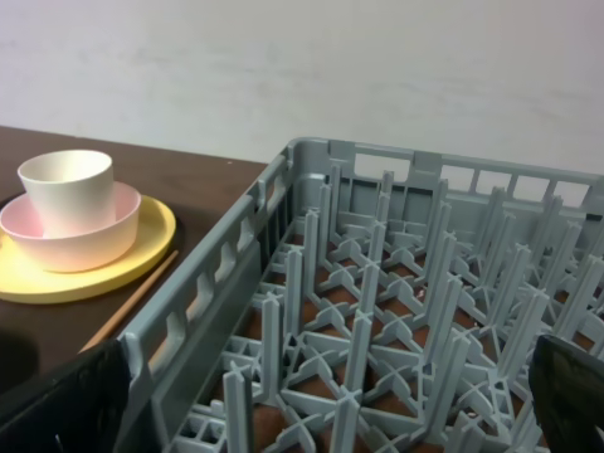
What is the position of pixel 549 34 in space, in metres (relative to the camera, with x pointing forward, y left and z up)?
(0.470, -0.296, 0.230)

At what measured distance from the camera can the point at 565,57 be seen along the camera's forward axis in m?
0.476

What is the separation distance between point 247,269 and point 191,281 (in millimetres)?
91

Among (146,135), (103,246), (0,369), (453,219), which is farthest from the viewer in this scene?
(146,135)

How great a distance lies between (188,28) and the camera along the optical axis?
0.571m

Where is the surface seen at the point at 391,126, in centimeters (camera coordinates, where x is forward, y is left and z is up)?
(56.4, -12.6, 14.0)

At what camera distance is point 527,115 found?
515 mm

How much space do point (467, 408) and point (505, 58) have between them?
1.390 ft

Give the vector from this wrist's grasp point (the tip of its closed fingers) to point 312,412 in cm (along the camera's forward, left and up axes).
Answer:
(16.9, -0.3, -8.5)

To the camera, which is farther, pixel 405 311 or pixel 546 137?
pixel 546 137

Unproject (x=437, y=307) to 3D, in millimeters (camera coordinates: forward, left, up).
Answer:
(320, -108, -65)

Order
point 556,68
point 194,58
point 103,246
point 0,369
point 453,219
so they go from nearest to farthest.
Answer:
point 0,369, point 103,246, point 453,219, point 556,68, point 194,58

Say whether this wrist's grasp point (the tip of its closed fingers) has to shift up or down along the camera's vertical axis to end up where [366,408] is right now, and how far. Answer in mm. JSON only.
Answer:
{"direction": "down", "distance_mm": 83}

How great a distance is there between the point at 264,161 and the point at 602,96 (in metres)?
0.460

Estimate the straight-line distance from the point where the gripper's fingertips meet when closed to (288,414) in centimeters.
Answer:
18.5

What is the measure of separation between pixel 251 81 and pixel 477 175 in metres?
0.344

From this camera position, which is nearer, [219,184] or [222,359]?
[222,359]

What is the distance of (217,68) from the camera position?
58.7 cm

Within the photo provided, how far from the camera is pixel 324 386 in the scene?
28.1 centimetres

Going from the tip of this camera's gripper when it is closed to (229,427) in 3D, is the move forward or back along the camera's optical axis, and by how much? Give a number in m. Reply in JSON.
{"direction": "forward", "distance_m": 0.111}

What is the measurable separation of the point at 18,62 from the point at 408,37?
0.604 metres

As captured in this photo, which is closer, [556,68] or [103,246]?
[103,246]

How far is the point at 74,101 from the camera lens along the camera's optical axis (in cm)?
66.9

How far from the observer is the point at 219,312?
0.287m

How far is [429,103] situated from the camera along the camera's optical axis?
0.539m

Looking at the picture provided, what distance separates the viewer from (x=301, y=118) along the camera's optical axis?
591 millimetres

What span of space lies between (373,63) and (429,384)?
412mm
